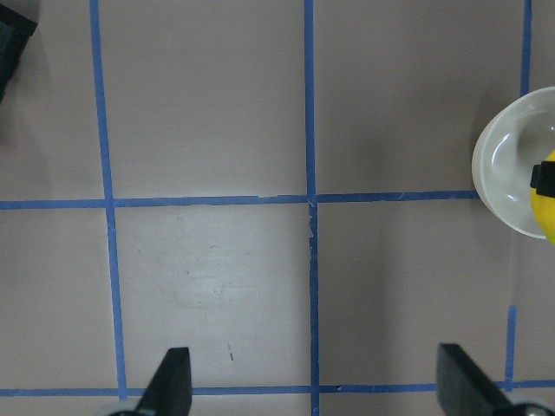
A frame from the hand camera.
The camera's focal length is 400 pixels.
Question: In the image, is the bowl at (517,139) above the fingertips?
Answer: Yes

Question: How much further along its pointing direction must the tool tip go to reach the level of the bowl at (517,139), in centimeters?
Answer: 31.8 cm

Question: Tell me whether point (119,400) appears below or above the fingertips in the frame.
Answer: Below

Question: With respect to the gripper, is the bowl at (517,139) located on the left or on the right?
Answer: Right

